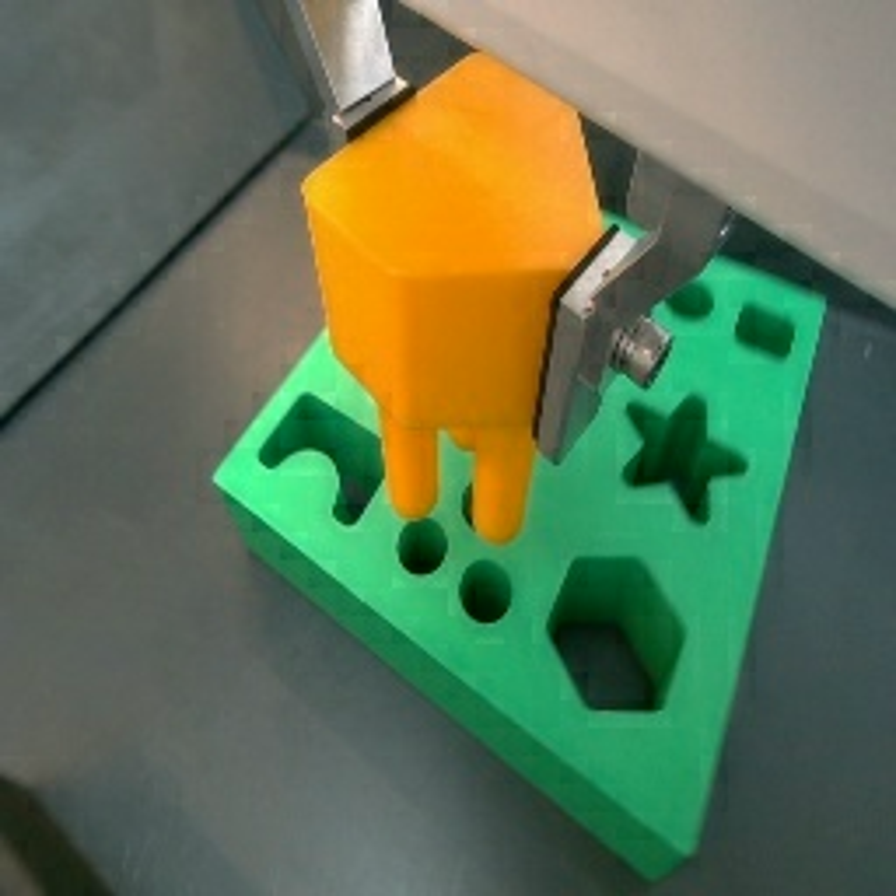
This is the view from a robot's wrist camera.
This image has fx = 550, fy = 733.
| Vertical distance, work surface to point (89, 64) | 83 millimetres |
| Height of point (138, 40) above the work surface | 79 millimetres |
